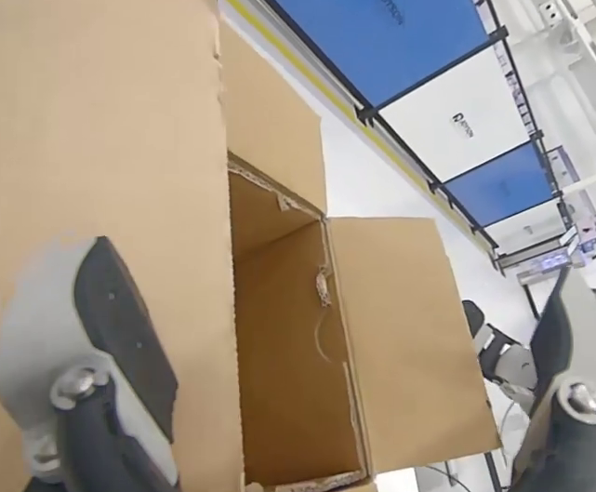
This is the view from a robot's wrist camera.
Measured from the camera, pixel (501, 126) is 3.684 meters away.
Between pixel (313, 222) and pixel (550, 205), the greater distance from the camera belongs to pixel (550, 205).
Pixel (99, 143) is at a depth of 0.215 meters.
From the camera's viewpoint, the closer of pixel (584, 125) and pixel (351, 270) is pixel (351, 270).
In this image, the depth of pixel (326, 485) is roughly 0.293 meters.
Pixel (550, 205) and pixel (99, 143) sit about 5.844 meters from each other.
